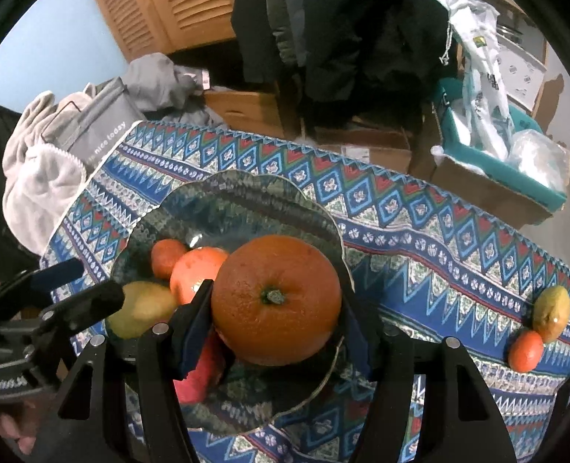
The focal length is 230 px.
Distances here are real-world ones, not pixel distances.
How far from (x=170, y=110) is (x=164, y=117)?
0.100ft

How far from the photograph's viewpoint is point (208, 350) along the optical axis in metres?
0.145

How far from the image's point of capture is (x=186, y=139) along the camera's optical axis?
0.323 meters

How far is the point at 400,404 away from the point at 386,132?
0.688 meters

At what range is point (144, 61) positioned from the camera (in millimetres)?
489

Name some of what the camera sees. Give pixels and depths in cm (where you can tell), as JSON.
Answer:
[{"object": "small orange", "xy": [526, 351]}, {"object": "bowl", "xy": [225, 196], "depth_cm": 26.8}, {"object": "yellow-green fruit", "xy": [551, 314]}]

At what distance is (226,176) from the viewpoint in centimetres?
23.8

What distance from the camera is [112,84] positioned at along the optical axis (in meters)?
0.315

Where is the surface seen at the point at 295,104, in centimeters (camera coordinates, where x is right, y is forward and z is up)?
(4.0, 69.9, 43.6)

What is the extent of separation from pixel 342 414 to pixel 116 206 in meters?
0.419

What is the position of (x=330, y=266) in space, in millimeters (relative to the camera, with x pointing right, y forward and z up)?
(20, 98, -15)

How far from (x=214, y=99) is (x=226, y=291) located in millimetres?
866

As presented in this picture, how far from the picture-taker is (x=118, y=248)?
0.271 m

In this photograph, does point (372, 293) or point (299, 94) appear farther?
point (299, 94)

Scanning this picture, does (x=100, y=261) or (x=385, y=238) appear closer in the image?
(x=385, y=238)

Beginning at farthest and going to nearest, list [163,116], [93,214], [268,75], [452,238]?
1. [163,116]
2. [268,75]
3. [93,214]
4. [452,238]

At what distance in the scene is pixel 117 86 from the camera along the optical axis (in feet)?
1.078

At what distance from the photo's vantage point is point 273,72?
0.441 m
